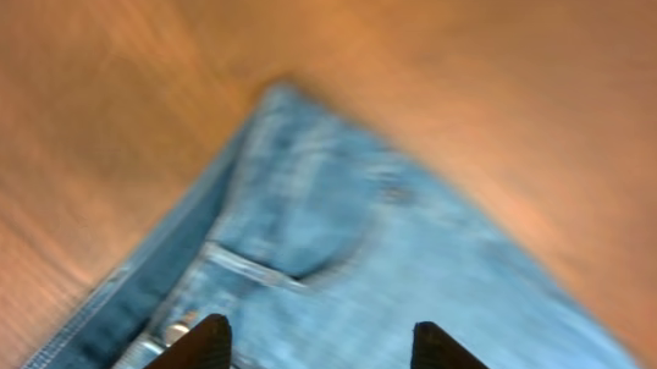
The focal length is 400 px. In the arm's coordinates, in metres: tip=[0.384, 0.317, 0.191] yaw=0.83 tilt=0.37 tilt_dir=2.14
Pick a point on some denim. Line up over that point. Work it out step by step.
Denim: at (318, 242)
Where the gripper would land: (295, 213)
Offset right in the picture ≈ 0.017 m
Offset up in the picture ≈ -0.021 m
Picture right, in the arm's axes = (cos(yaw), sin(yaw)) = (cos(0.83), sin(0.83)) = (0.675, 0.738)
Picture up, in the arm's axes = (-sin(yaw), cos(yaw)) = (-0.738, 0.675)
Move = offset right · picture right + offset up · picture up = 0.017 · (0.675, 0.738) + (-0.021) · (-0.738, 0.675) = (0.027, -0.002) m
New position = tip + move = (0.384, 0.317) + (0.027, -0.002) = (0.411, 0.315) m
Distance to move = √(0.027² + (-0.002)²) = 0.027 m
Already lined up (within 0.02 m)? 0.027 ≥ 0.02, so no
